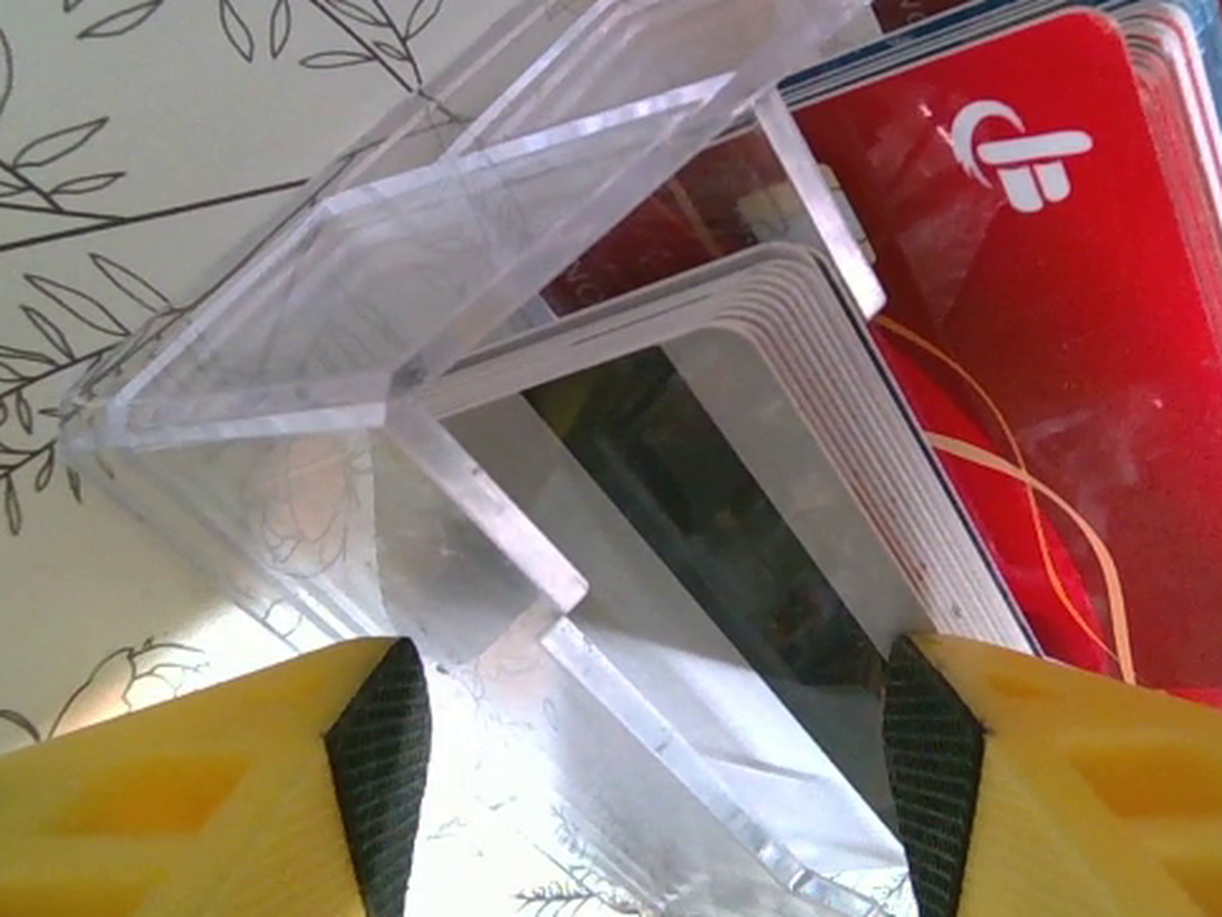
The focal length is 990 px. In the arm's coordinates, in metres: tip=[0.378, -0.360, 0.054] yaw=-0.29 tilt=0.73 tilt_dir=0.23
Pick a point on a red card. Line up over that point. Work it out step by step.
Red card: at (1059, 329)
Where the gripper would land: (609, 651)
Offset right in the picture: about 0.033 m
Offset up in the picture: about 0.033 m
Picture right, in the arm's axes = (cos(yaw), sin(yaw)) = (cos(-0.29), sin(-0.29)) = (0.958, -0.286)
Picture up, in the arm's axes = (-sin(yaw), cos(yaw)) = (0.286, 0.958)
Move = offset right * picture right + offset up * picture up = 0.033 * (0.958, -0.286) + 0.033 * (0.286, 0.958) = (0.041, 0.022) m
Target = tip + move = (0.378, -0.360) + (0.041, 0.022) = (0.419, -0.338) m
Distance to move = sqrt(0.041^2 + 0.022^2) = 0.047 m
Lined up before the move (within 0.02 m)? 0.047 >= 0.02, so no
